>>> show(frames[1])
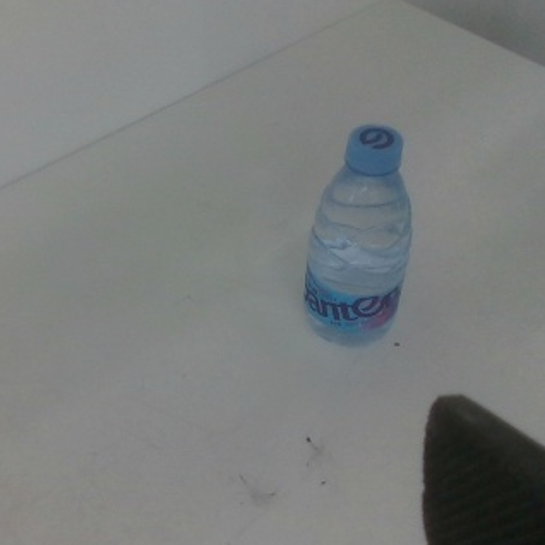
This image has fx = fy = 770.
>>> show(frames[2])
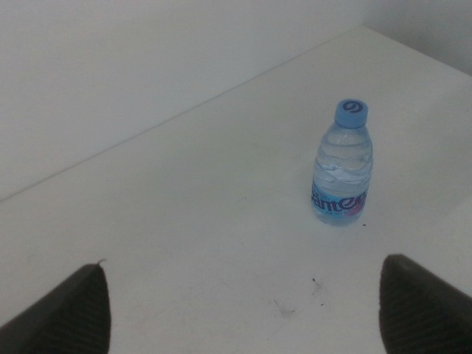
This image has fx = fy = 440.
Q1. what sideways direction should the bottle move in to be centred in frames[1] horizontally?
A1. left

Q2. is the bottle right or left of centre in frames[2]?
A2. right

